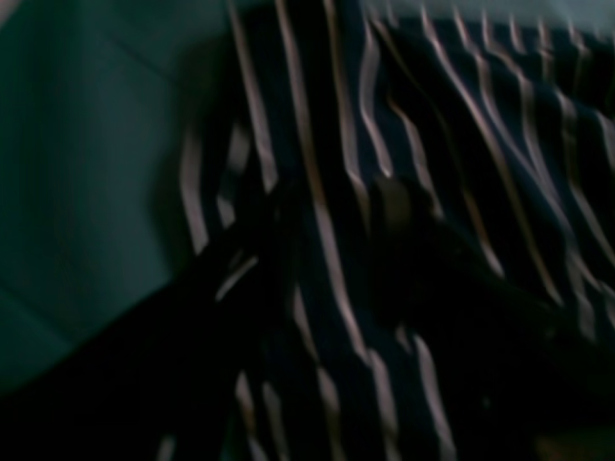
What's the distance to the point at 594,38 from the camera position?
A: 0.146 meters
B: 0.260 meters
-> B: 0.260 meters
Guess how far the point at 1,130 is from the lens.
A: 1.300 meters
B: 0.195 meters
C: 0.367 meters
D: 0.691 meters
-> B: 0.195 meters
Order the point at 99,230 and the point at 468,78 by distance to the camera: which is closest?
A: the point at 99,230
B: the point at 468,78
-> A: the point at 99,230
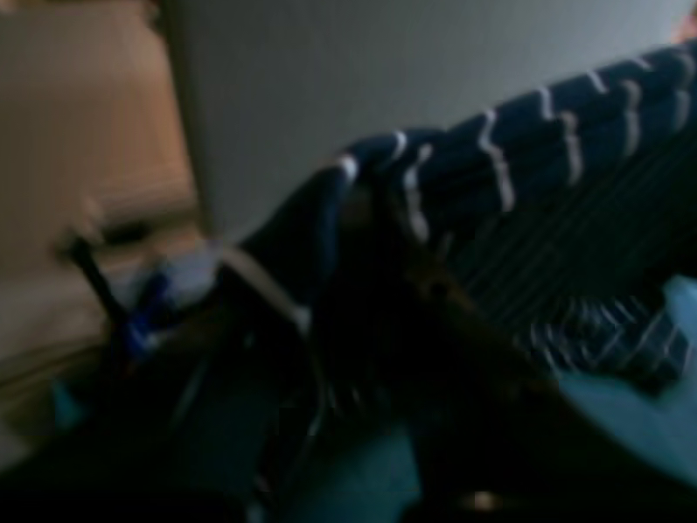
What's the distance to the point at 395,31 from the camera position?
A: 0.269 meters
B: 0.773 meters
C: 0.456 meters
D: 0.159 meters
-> C: 0.456 meters
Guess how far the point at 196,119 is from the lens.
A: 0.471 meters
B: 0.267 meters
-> A: 0.471 meters
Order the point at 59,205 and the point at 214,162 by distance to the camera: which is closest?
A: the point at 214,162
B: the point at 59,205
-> A: the point at 214,162
